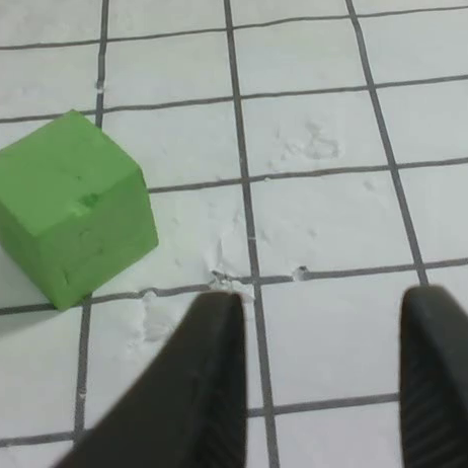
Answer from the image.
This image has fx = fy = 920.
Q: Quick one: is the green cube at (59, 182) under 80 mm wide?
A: Yep
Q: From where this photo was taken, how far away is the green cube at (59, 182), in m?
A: Roughly 0.245 m
